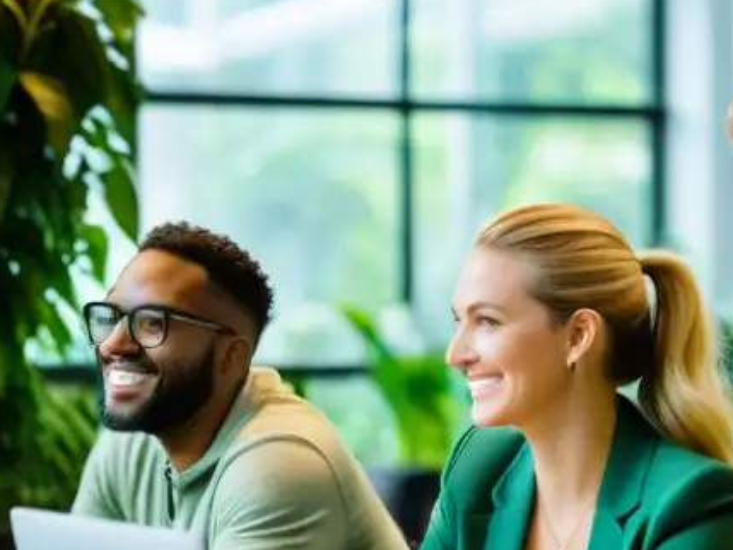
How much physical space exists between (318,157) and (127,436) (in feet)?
17.1

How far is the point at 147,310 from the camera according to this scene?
3029mm

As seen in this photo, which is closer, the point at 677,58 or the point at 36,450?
the point at 36,450

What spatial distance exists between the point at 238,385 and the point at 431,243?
5.64 m

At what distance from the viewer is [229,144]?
831 cm

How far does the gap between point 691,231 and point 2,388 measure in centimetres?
523

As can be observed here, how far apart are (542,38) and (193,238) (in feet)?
19.5

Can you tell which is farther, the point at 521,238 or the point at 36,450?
the point at 36,450

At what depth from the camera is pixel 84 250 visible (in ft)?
14.6

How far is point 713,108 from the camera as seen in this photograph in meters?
8.98

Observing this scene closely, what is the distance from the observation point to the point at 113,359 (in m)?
3.01

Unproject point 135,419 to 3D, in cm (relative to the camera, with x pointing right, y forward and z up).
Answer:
(-32, 299, -20)

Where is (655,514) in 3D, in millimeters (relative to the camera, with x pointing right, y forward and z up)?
(319, 2383, -266)

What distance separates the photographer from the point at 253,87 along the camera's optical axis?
833 cm

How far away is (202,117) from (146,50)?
0.35 metres

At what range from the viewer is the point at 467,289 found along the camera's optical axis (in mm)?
2585

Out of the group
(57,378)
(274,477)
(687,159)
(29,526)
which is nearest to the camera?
(29,526)

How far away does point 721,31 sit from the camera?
899 centimetres

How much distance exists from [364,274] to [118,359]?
5546mm

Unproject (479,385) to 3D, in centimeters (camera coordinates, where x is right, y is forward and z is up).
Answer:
(13, 254, -13)

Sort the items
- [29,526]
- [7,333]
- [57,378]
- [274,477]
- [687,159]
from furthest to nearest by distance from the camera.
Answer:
[687,159], [57,378], [7,333], [274,477], [29,526]

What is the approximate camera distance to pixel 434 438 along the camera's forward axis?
8002 mm

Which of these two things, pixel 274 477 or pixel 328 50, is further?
pixel 328 50
